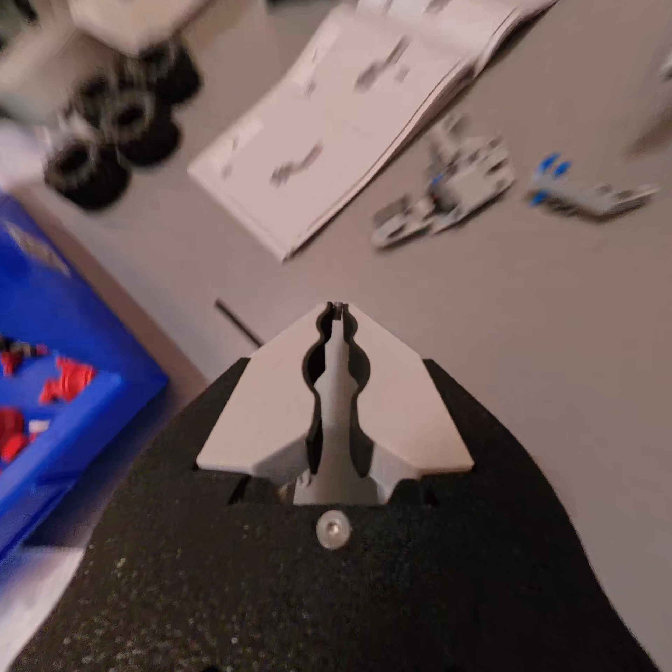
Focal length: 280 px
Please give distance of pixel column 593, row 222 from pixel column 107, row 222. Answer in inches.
13.7 inches.
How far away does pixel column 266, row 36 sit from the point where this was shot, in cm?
25.8 centimeters.
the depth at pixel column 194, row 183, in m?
0.227 meters.
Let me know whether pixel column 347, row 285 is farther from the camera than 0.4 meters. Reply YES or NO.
NO.
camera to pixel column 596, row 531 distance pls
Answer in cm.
12.8 centimeters.
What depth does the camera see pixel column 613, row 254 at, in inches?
6.3 inches.
